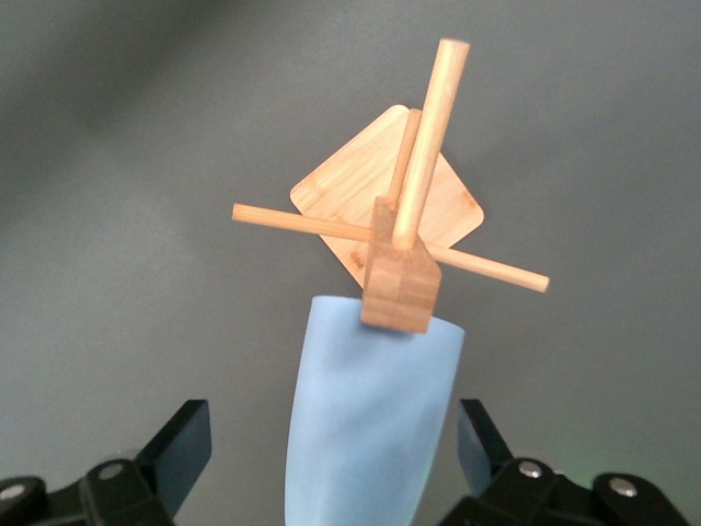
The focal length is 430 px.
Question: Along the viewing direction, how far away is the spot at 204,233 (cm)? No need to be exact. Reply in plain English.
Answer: The distance from the camera to the spot at 204,233 is 50 centimetres.

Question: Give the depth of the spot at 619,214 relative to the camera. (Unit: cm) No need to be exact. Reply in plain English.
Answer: From the viewpoint of this photo, the spot at 619,214 is 47 centimetres away.

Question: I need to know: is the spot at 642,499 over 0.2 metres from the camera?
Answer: no

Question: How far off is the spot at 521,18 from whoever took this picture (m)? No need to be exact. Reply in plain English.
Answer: The range from the camera to the spot at 521,18 is 0.43 metres.

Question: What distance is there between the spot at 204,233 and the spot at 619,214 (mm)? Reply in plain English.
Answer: The estimated distance from the spot at 619,214 to the spot at 204,233 is 475 millimetres.

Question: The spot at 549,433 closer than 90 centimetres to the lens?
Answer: yes

